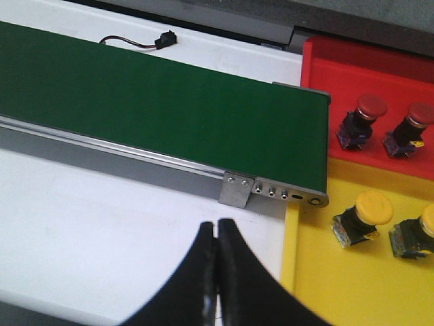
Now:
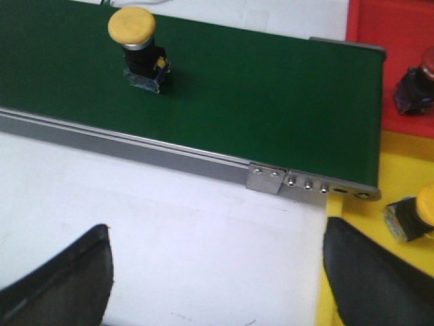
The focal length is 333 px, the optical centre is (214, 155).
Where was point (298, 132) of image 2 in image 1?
[263, 150]
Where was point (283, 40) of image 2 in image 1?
[251, 82]
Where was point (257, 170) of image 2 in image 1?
[230, 179]
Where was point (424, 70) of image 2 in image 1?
[360, 111]
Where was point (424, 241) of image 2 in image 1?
[365, 246]
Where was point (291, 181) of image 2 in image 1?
[258, 188]
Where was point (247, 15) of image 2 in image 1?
[221, 67]
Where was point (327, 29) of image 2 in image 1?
[284, 82]
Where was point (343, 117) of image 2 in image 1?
[298, 141]
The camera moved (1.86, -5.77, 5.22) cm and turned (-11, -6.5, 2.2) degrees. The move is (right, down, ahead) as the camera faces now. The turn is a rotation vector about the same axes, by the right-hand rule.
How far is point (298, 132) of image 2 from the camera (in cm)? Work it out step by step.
Match in image 1: (263, 150)
Lens distortion: small
Without the rotation = (263, 150) rotated by (11, 6.5, -2.2) degrees = (303, 81)
Parallax in y = 81 - 132 = -51 px
Pixels from centre = 81 - 155 = -74 px
Depth = (focal length * move down - pixels from centre * move ahead) / parallax = (333 * (-5.77) - (-74) * 5.22) / (-51) = (-1921.41 - (-386.28)) / (-51) = -1535.13 / (-51) = 30.1 cm
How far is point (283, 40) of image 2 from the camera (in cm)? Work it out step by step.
Match in image 1: (251, 82)
Lens distortion: small
Without the rotation = (251, 82) rotated by (11, 6.5, -2.2) degrees = (289, 7)
Parallax in y = 7 - 40 = -33 px
Pixels from centre = 7 - 155 = -148 px
Depth = (focal length * move down - pixels from centre * move ahead) / parallax = (333 * (-5.77) - (-148) * 5.22) / (-33) = (-1921.41 - (-772.56)) / (-33) = -1148.85 / (-33) = 34.8 cm
